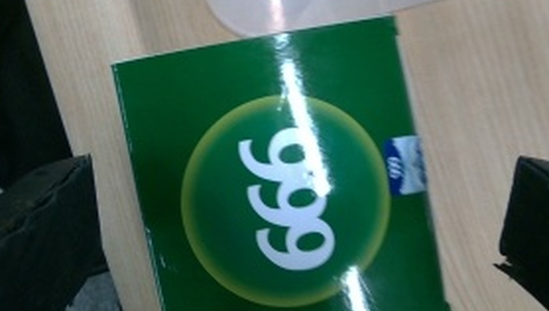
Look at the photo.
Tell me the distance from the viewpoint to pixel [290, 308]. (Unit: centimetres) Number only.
11.2
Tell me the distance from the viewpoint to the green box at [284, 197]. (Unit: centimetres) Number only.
11.1
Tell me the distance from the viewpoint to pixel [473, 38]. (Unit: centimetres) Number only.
20.8
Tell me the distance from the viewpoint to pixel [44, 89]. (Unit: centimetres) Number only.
25.0
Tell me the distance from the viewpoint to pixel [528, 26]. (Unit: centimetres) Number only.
21.2
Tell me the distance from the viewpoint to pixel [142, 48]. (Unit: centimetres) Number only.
18.3
